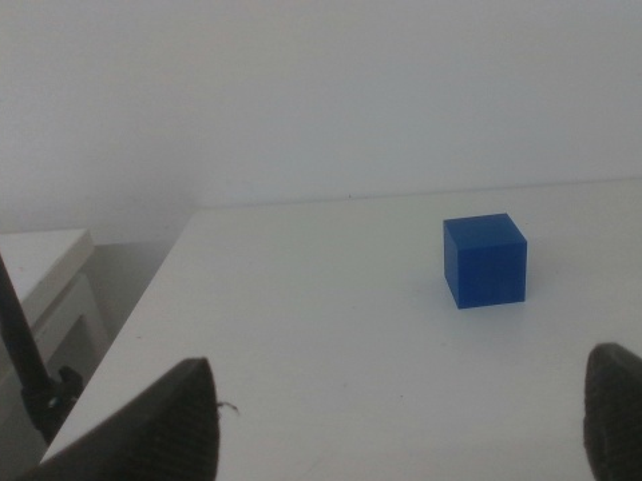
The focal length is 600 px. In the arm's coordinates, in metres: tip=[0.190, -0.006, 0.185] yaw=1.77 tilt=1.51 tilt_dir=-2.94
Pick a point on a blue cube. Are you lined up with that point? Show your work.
Blue cube: at (483, 261)
Spot straight below the gripper: below the image
Error right in the image ≈ 0.056 m
Error up in the image ≈ 0.283 m
Image right, in the arm's axes = (cos(yaw), sin(yaw)) = (cos(1.77), sin(1.77)) = (-0.198, 0.980)
Image up, in the arm's axes = (-sin(yaw), cos(yaw)) = (-0.980, -0.198)
Move = error right × image right + error up × image up = 0.056 × (-0.198, 0.980) + 0.283 × (-0.980, -0.198) = (-0.288, -0.001) m
Goal = tip + move = (0.190, -0.006) + (-0.288, -0.001) = (-0.098, -0.007) m
Length of the move = √((-0.288)² + (-0.001)²) = 0.288 m
Lined up (within 0.02 m)? 0.288 ≥ 0.02, so no
